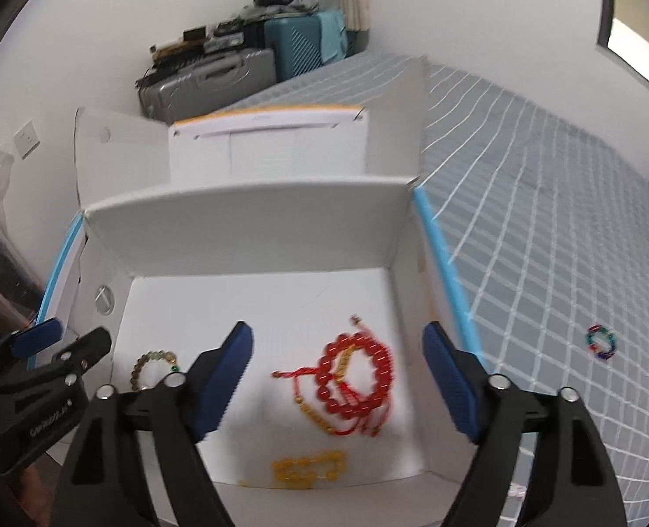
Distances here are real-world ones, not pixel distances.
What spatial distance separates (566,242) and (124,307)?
27.03 inches

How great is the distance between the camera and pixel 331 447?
0.190 metres

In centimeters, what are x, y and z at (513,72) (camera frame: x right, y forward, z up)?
(71.1, 64.1, 73.2)

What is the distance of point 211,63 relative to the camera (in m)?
0.610

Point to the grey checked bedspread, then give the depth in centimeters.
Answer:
(530, 190), 42.2 centimeters

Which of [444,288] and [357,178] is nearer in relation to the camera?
[444,288]

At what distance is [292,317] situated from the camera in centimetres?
26.5

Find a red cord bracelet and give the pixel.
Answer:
[356,379]

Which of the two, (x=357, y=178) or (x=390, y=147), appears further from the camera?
(x=390, y=147)

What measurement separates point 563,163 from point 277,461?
912 millimetres

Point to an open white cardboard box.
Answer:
[245,216]

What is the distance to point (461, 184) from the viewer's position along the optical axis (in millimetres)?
416

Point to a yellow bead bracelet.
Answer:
(309, 469)

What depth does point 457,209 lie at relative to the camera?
14.52 inches

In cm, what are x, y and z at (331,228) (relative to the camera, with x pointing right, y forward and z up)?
(0.6, 24.4, 3.2)

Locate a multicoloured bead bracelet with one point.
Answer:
(601, 342)

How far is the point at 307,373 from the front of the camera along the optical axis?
0.751 feet

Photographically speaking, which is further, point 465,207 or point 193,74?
point 193,74

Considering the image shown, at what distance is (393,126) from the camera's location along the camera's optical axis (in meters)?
0.264

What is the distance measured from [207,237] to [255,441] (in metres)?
0.193

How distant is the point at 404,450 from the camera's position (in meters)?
0.185

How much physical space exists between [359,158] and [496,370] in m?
0.358
